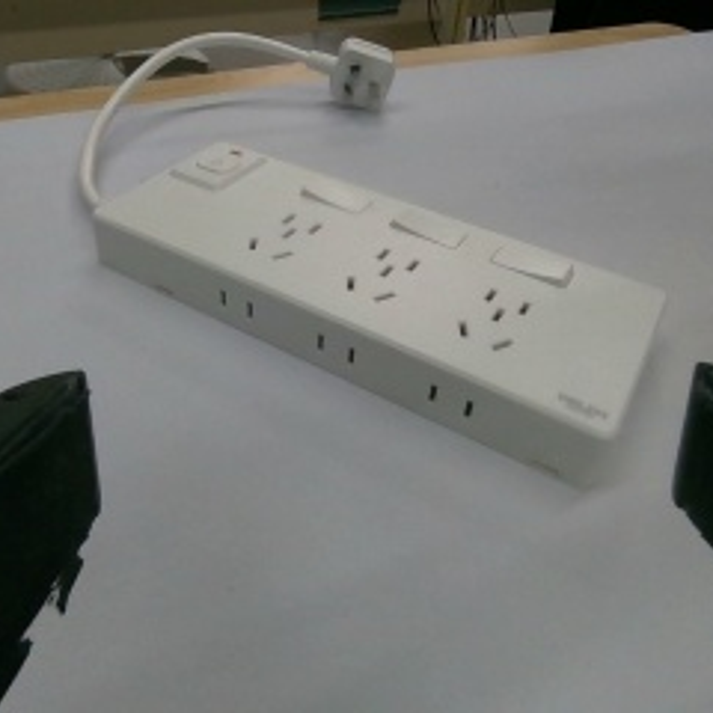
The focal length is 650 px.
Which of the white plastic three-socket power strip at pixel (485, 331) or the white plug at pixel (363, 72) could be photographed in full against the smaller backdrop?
the white plug
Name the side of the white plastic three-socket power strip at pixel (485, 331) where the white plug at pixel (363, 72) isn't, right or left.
right
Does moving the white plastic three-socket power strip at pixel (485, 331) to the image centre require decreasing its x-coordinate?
yes
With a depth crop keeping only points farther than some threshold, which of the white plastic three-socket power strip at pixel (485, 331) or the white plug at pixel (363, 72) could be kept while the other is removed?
the white plug
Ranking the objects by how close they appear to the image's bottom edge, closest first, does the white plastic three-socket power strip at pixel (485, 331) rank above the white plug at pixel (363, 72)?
yes
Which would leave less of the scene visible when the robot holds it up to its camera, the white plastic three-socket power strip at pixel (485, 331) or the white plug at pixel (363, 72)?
the white plastic three-socket power strip
